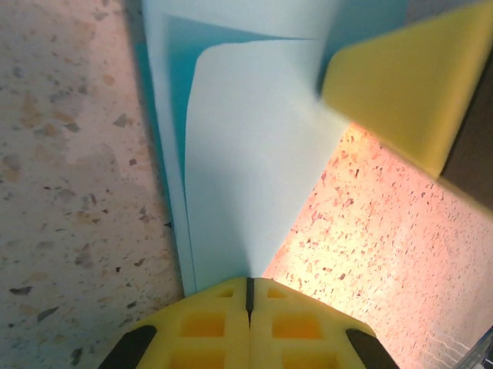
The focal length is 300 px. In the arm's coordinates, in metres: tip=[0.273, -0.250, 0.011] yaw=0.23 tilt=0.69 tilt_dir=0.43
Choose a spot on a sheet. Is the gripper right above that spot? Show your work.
Sheet: at (254, 154)
Going straight down, the gripper lands at: (245, 289)
Error right in the image ≈ 0.003 m
Error up in the image ≈ 0.043 m
Image right, in the arm's axes = (cos(yaw), sin(yaw)) = (cos(0.23), sin(0.23)) = (0.974, 0.228)
Image up, in the arm's axes = (-sin(yaw), cos(yaw)) = (-0.228, 0.974)
Move = error right × image right + error up × image up = 0.003 × (0.974, 0.228) + 0.043 × (-0.228, 0.974) = (-0.007, 0.043) m
Target = tip + move = (0.273, -0.250) + (-0.007, 0.043) = (0.266, -0.207) m
Length of the move = √((-0.007)² + 0.043²) = 0.044 m
Lined up (within 0.02 m)? 0.044 ≥ 0.02, so no
